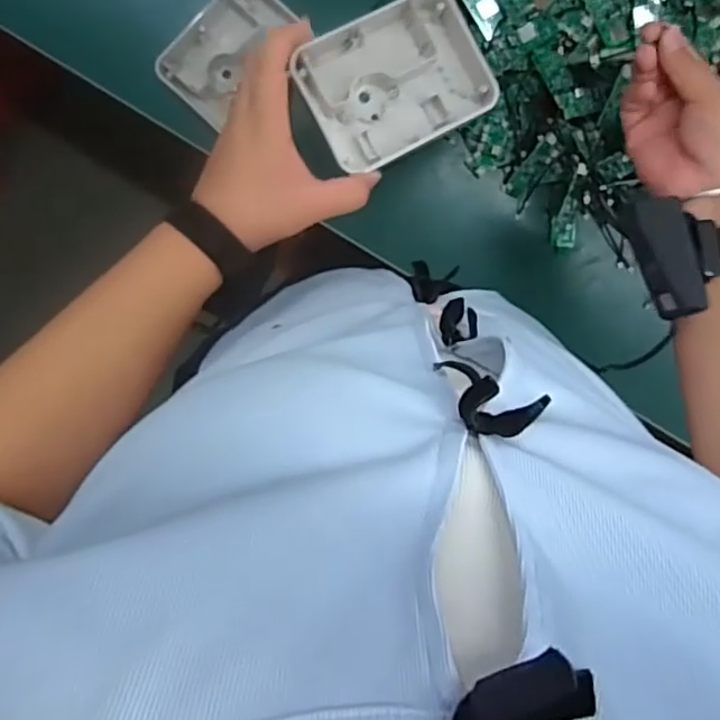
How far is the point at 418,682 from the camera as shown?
0.205 meters

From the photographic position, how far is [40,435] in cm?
38.4

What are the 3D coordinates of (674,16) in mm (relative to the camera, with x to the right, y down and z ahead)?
(284, -310, 529)

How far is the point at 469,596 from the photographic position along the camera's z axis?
0.225m

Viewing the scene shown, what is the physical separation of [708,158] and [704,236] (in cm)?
6.1

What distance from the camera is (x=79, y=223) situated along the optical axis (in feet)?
4.514

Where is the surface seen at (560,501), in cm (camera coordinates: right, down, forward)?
(7.0, 4.5, 24.0)

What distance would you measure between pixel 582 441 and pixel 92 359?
0.275m

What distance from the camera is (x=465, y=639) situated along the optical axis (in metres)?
0.217

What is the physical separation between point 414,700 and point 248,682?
0.045m

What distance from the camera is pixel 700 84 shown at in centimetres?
38.9

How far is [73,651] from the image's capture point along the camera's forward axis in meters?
0.192

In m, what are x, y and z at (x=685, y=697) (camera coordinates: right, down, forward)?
(0.094, 0.092, 0.208)

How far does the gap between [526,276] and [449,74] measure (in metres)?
0.309

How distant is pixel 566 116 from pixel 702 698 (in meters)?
0.482

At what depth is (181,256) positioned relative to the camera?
417 mm

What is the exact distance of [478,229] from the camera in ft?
2.371

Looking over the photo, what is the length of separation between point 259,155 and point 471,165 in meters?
0.273
